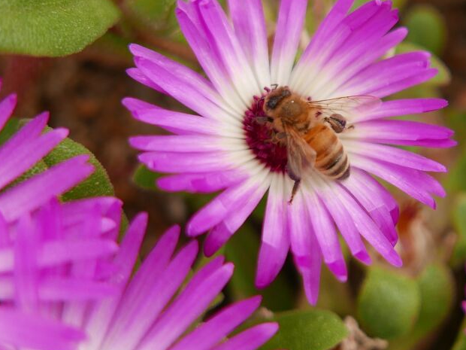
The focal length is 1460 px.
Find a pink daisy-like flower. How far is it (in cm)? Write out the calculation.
Position in the image: (263, 136)
Opposite edges: (179, 18), (434, 206)
Apparent span = √((434 − 179)² + (206 − 18)²) = 317 px
Physical span ≈ 3.4 cm
Distance from the camera = focal length × physical span / apparent span = 1460 × 3.4 / 317 = 15.7 cm
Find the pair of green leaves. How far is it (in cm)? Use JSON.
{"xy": [29, 5], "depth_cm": 15.6}
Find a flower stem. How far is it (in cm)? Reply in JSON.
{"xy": [14, 64], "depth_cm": 17.5}
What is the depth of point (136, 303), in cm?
14.8
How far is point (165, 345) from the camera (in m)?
0.15
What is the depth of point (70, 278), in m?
0.14
